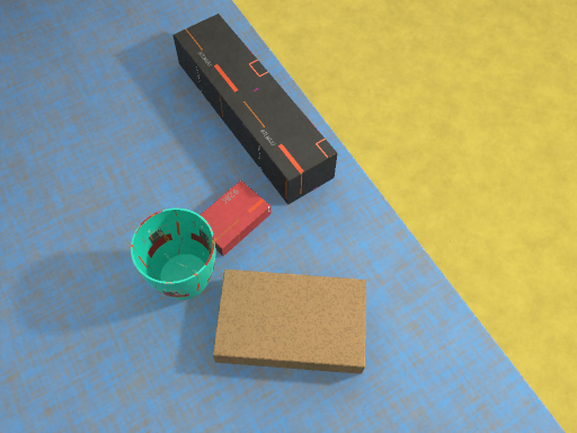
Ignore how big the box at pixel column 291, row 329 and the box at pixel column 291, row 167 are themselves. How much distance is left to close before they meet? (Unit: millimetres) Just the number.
89
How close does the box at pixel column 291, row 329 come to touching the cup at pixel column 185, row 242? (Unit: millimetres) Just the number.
10
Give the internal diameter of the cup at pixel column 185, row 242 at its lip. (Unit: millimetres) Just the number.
71
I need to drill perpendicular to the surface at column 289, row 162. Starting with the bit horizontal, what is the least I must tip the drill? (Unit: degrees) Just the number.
90
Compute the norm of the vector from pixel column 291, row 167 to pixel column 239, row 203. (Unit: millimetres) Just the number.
66
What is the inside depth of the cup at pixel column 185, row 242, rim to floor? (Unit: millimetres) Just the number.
72
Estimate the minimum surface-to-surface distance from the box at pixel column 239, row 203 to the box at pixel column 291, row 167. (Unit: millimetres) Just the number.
21
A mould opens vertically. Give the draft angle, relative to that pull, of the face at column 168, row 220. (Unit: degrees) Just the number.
4
